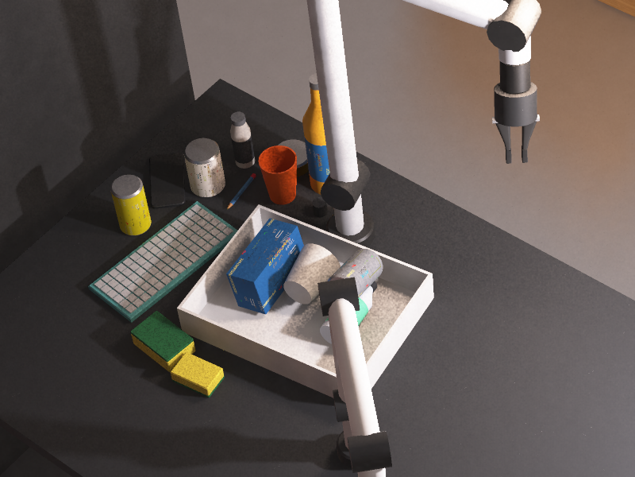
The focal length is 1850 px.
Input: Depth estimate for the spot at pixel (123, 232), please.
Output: 3.8 meters
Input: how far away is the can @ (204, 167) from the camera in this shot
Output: 3.8 meters
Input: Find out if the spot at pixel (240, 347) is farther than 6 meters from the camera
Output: No
